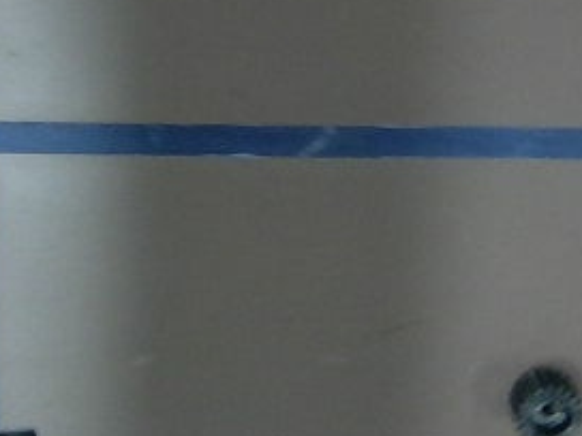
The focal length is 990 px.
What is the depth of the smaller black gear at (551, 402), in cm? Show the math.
Actual size ≈ 2.1 cm
Opposite edges: (514, 414), (578, 395)
Size in pixels = √((578 − 514)² + (414 − 395)²) = 67 px
Distance = focal length × actual size ÷ size in pixels = 990 × 2.1 ÷ 67 = 31.0 cm
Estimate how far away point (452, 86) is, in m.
0.288
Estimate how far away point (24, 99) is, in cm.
28.9
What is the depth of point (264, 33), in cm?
28.4
